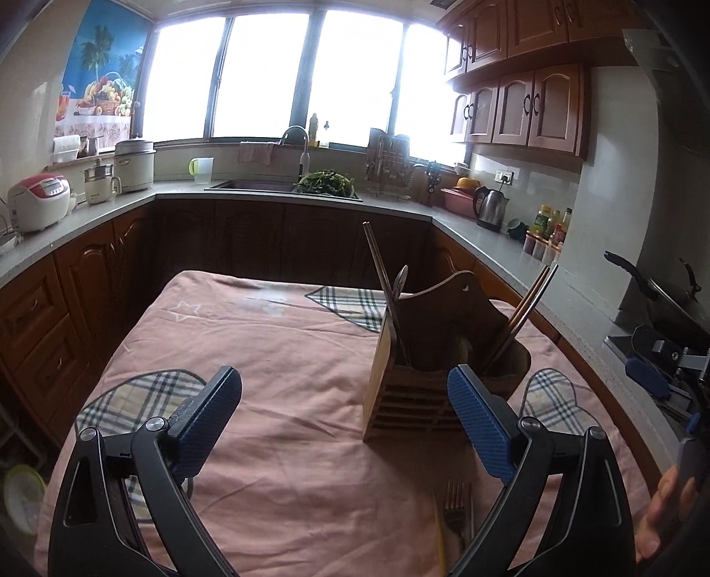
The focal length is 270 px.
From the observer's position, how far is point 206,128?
1562mm

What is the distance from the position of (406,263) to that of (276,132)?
4.248ft

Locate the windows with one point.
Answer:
(266, 75)

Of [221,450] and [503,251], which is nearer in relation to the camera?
[221,450]

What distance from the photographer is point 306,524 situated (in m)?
0.171

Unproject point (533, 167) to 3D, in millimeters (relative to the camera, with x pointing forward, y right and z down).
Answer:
(1131, 1060, -683)

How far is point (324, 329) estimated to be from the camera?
43.5cm

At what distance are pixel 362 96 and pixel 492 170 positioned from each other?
1.039m

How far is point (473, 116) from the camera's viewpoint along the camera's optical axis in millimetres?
1241

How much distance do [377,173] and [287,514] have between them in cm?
160.8

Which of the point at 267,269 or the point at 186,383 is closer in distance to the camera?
the point at 186,383

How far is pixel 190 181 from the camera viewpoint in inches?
58.27

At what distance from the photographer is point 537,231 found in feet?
3.418

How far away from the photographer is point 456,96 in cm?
140.3

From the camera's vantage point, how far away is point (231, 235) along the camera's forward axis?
4.073ft

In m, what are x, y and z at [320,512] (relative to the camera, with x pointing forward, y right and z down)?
(0.185, -0.019, 0.196)

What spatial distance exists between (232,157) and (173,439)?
6.073 feet

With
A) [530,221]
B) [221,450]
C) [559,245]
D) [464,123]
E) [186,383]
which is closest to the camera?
[221,450]
